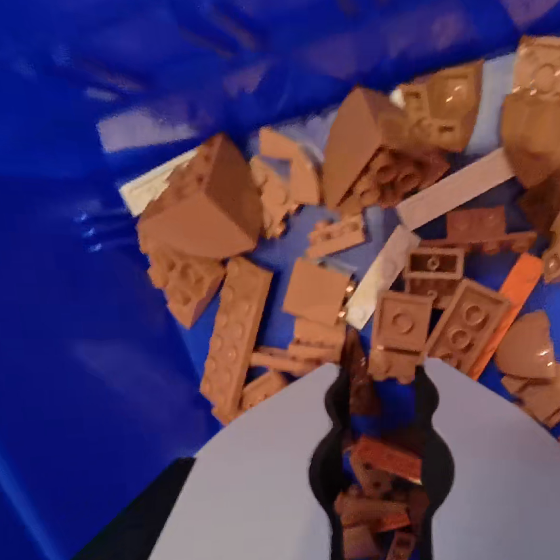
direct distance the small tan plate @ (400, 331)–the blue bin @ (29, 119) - 95 millimeters
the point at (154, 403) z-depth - 160 millimeters
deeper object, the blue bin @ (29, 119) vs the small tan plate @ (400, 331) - the small tan plate
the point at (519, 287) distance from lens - 147 millimeters
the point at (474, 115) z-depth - 143 millimeters
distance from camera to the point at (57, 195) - 155 millimeters
